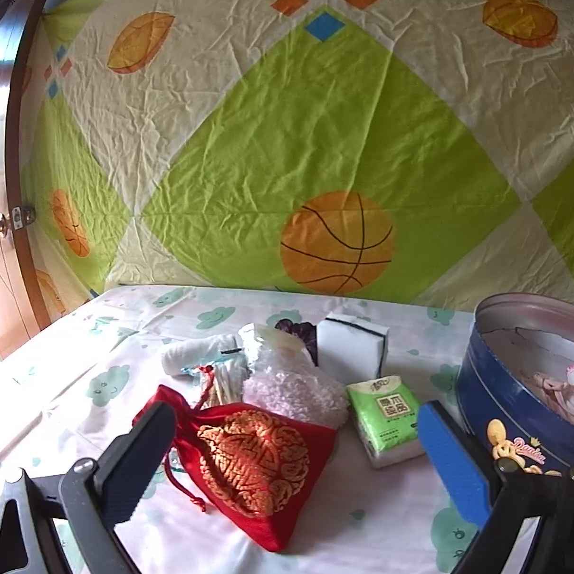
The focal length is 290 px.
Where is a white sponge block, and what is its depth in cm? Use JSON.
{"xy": [354, 350], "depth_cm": 23.3}
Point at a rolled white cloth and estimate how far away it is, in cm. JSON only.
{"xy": [195, 357], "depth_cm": 26.1}
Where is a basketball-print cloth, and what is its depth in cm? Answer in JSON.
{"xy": [337, 138], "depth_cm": 28.5}
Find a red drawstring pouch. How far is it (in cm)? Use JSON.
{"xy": [256, 464], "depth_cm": 14.1}
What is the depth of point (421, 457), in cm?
18.0
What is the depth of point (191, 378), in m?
0.271
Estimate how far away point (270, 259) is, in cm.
39.6
